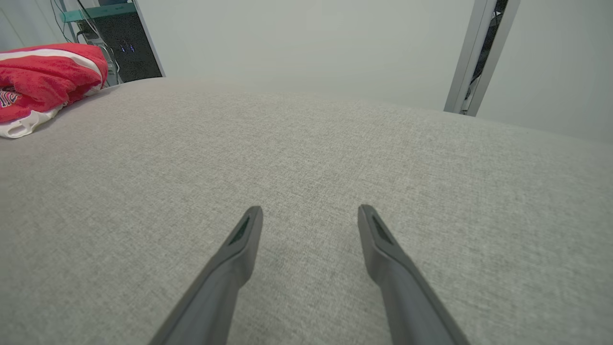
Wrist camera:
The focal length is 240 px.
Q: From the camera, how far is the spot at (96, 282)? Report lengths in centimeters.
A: Close to 10.9 cm.
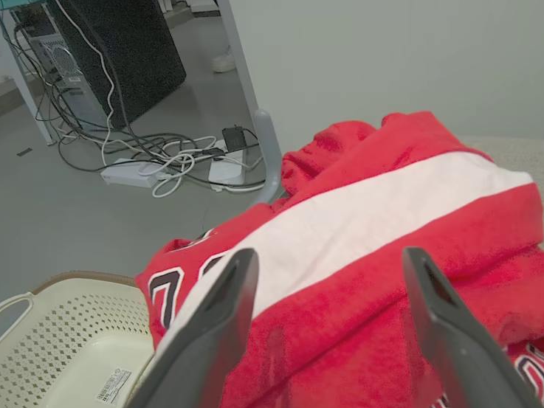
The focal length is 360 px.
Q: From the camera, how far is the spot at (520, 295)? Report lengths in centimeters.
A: Close to 10.3 cm.
